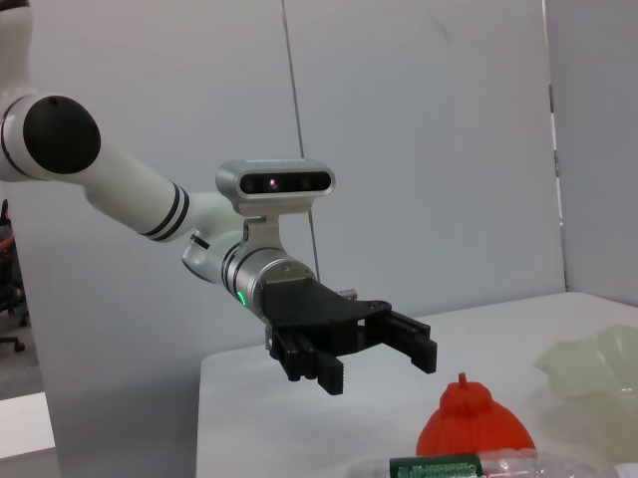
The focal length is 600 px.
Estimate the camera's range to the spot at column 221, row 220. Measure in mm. 583
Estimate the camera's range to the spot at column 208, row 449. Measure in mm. 561
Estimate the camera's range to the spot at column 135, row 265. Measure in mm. 850
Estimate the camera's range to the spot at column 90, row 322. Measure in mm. 846
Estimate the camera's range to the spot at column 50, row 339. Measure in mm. 837
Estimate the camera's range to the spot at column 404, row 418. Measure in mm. 577
